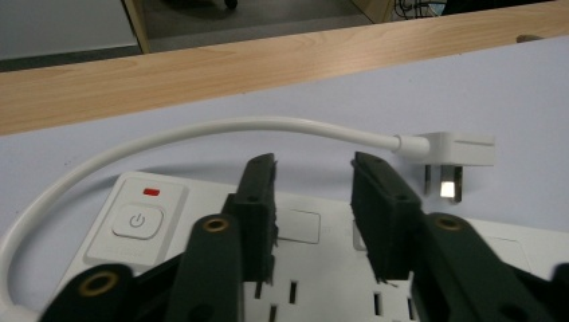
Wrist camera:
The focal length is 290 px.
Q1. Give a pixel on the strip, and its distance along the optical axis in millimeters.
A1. (134, 222), 116 mm

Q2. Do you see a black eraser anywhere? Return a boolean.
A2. False

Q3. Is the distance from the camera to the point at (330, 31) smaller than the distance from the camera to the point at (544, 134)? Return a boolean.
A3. False

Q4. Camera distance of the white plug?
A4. 144 mm.

